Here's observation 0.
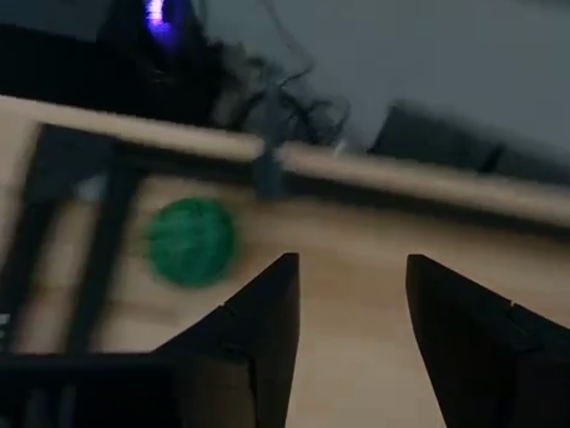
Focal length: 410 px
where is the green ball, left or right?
left
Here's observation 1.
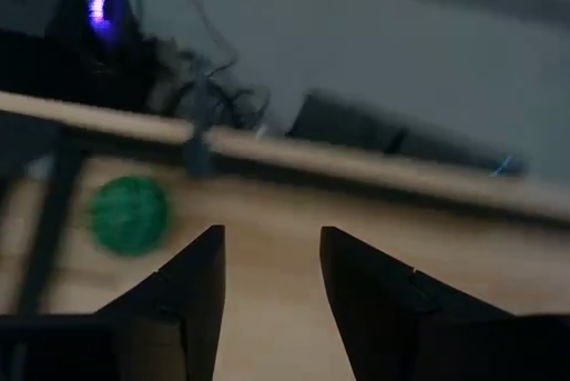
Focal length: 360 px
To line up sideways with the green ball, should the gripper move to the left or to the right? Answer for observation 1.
left
